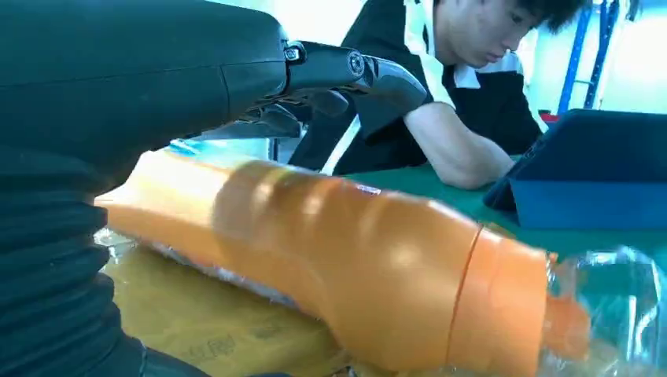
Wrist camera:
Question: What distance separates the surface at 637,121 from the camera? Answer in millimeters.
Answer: Maybe 285 millimeters.

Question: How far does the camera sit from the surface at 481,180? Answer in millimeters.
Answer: Looks like 442 millimeters.

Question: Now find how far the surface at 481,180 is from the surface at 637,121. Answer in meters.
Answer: Straight line: 0.175 meters.

